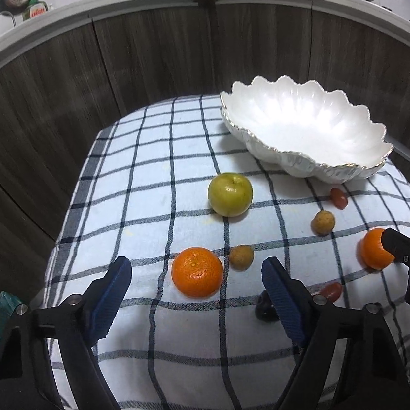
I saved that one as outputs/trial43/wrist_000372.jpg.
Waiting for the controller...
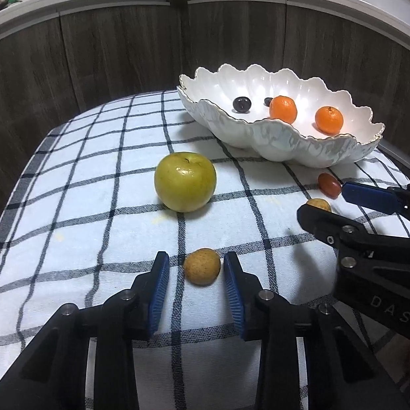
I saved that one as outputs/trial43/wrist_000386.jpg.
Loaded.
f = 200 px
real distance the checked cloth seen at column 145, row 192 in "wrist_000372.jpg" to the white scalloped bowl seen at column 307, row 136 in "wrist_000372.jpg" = 280 millimeters
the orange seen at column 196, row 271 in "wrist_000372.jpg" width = 44 millimeters
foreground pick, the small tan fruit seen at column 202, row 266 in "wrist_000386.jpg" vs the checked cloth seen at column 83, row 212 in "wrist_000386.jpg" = the small tan fruit
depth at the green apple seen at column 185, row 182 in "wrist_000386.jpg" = 138 millimeters
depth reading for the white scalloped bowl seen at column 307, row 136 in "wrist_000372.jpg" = 296 millimeters
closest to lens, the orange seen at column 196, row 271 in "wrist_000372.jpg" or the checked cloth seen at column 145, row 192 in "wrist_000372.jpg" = the orange
